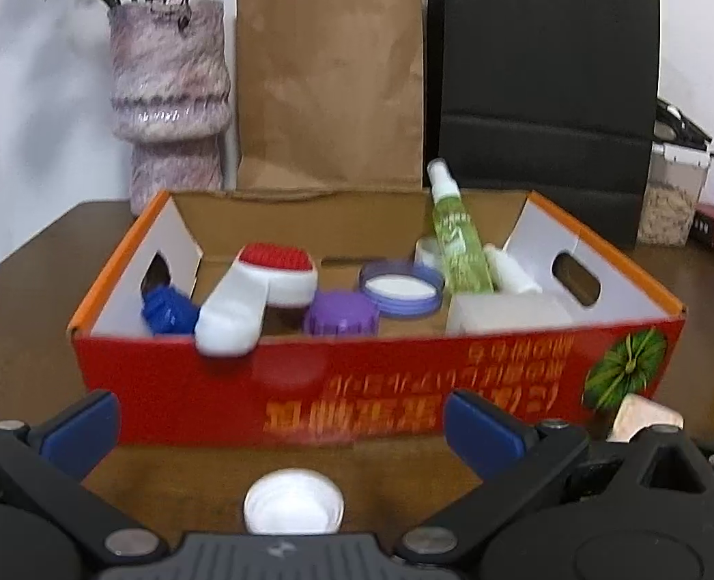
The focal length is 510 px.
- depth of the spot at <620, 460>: 8.7 cm
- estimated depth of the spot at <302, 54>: 50.0 cm
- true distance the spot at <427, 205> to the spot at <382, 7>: 22.6 cm
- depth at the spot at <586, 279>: 35.4 cm
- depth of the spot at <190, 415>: 22.9 cm
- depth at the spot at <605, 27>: 43.9 cm
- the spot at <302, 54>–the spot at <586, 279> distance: 36.3 cm
